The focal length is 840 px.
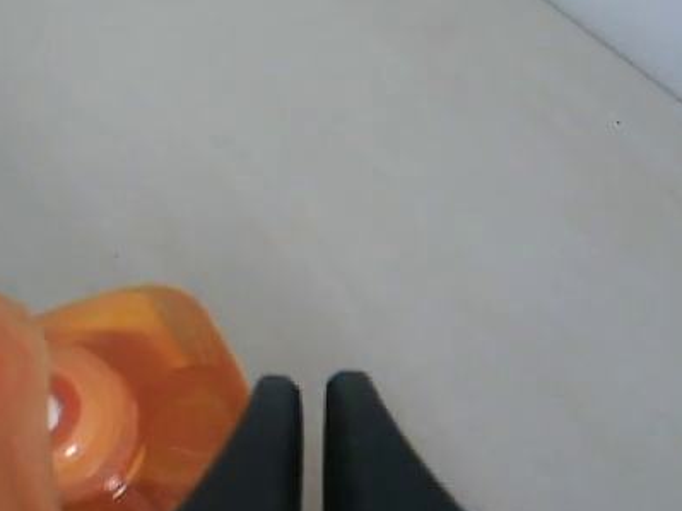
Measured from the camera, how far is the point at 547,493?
410 mm

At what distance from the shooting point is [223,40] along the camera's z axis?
53.2cm

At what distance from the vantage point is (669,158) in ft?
1.615

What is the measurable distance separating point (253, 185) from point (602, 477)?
0.238m

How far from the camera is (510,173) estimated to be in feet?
1.597

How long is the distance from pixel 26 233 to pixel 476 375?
0.259 m

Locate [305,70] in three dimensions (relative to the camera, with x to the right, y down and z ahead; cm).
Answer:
(-2.2, -11.5, 52.0)

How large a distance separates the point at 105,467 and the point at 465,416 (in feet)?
0.814

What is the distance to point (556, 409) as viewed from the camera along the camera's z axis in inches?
16.82

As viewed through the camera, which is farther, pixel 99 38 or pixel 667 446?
pixel 99 38

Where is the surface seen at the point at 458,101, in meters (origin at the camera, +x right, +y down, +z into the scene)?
(0.071, -0.093, 0.509)

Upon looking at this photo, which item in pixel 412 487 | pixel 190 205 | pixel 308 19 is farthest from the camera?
pixel 308 19

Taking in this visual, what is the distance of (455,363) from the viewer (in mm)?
437

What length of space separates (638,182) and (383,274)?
0.157 m

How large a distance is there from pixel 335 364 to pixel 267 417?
33.7 centimetres

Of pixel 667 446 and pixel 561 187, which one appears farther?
pixel 561 187

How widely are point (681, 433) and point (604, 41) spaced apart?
0.243 m

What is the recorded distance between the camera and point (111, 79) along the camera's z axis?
1.700 ft

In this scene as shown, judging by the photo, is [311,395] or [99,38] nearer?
[311,395]

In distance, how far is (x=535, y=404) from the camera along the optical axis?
42.8cm

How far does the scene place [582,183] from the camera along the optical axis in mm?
484

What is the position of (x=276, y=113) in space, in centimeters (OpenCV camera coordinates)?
(-3.9, -8.6, 50.6)

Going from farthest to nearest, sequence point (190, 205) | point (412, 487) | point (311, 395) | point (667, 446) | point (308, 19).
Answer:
point (308, 19), point (190, 205), point (667, 446), point (311, 395), point (412, 487)
